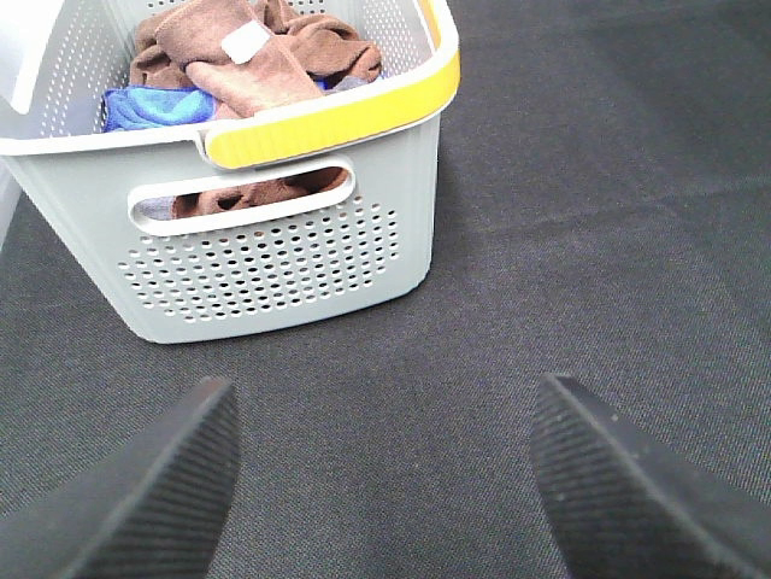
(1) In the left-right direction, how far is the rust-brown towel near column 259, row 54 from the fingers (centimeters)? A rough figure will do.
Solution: Left by 9 cm.
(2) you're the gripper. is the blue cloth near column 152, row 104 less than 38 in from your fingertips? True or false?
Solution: True.
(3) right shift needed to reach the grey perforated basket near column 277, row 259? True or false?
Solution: False.
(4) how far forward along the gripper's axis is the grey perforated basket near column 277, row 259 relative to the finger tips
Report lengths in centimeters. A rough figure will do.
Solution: 24 cm.
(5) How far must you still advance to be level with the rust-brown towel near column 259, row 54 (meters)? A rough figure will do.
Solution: 0.39 m.
